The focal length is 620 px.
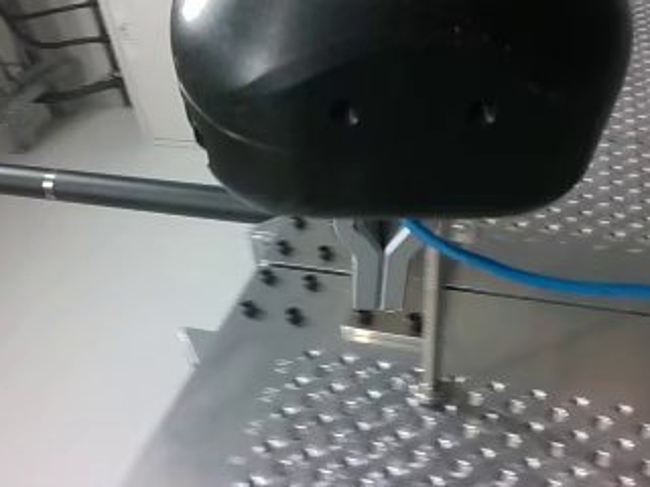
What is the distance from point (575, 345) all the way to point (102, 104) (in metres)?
2.251

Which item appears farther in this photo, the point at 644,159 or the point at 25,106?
the point at 25,106

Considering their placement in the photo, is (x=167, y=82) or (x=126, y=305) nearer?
(x=126, y=305)

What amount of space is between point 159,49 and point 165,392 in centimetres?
101.0

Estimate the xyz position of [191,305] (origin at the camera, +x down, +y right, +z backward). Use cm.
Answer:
(14.6, -31.3, -145.3)

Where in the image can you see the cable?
[553,285]

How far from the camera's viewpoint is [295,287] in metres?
0.393

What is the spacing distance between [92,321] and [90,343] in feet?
0.224

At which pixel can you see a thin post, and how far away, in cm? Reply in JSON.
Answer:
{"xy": [429, 325], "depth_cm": 28.3}

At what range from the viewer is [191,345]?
1.258 feet

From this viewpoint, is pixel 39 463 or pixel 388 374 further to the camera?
pixel 39 463

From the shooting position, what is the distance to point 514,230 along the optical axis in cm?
41.4

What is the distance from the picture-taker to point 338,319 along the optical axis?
0.366 m

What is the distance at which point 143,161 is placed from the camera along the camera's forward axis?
1.952m

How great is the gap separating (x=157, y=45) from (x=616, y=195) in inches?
62.94

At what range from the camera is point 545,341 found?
1.103 ft

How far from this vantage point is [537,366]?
12.74 inches

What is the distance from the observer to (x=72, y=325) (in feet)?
4.755

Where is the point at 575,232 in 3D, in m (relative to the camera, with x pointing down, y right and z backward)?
(-0.007, 0.164, -0.405)
